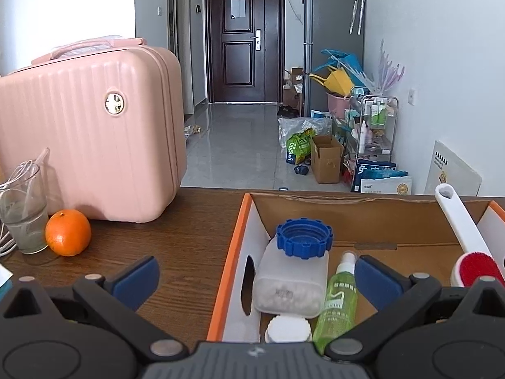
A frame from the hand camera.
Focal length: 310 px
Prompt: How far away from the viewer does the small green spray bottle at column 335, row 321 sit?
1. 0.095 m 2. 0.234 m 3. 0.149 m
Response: 2. 0.234 m

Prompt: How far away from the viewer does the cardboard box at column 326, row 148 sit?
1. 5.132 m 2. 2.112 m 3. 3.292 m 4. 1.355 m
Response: 2. 2.112 m

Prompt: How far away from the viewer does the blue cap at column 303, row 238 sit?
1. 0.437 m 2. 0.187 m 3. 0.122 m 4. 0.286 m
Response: 4. 0.286 m

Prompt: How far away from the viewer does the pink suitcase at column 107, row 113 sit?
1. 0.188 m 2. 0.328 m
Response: 2. 0.328 m

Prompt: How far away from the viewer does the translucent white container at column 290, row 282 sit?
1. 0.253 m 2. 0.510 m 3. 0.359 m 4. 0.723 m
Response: 1. 0.253 m

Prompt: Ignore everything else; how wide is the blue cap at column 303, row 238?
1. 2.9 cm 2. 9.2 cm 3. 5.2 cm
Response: 3. 5.2 cm

